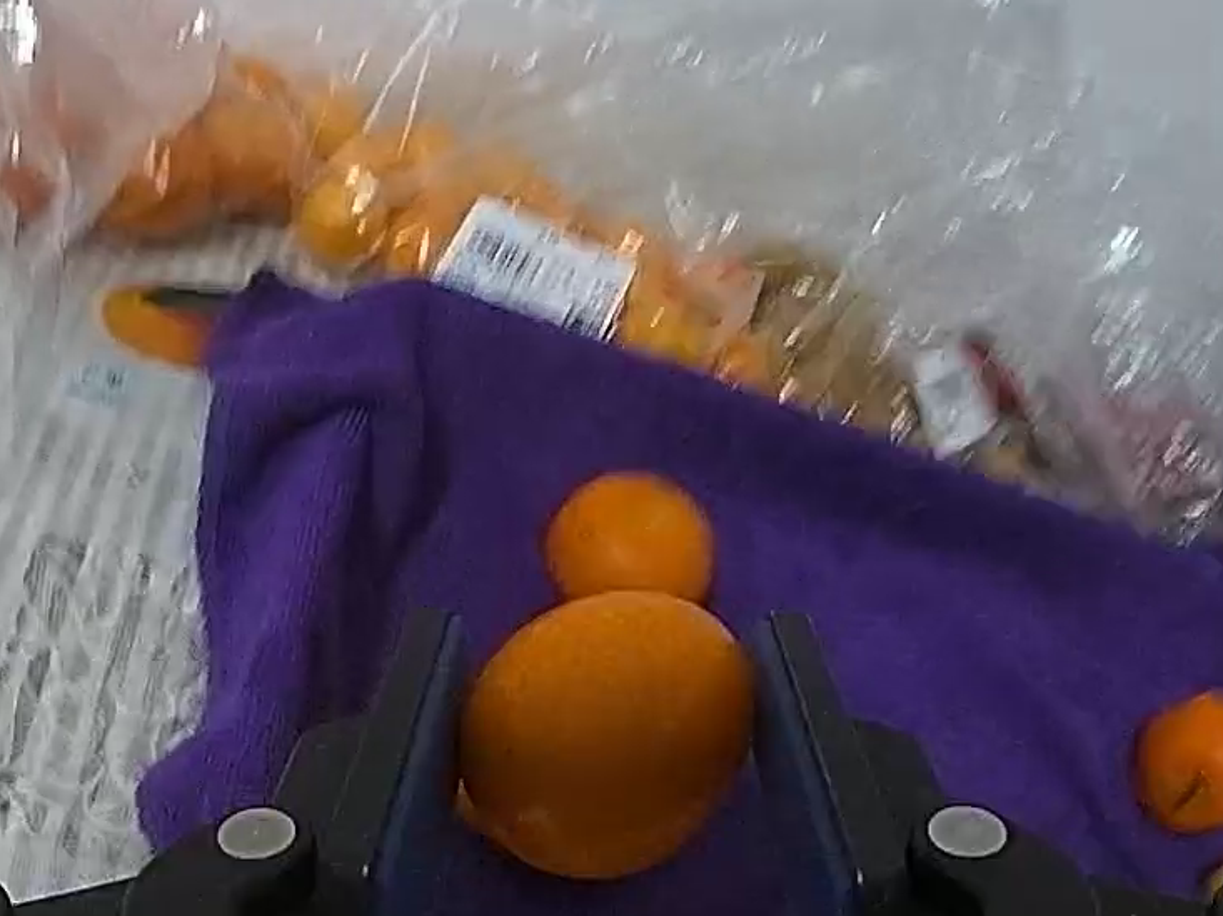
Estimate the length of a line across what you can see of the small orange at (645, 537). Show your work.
Physical span ≈ 4.0 cm
Endpoints: (546, 536), (713, 538)
Span in pixels = sqrt((713 - 546)^2 + (538 - 536)^2) = 167 px
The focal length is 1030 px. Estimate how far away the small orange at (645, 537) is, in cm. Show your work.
Distance = focal length * physical span / span in pixels = 1030 * 4.0 / 167 = 24.7 cm
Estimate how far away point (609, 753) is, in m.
0.105
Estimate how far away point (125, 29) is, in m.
0.263
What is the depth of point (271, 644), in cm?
16.8
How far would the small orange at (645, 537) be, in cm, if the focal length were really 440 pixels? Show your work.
Distance = focal length * physical span / span in pixels = 440 * 4.0 / 167 = 10.5 cm
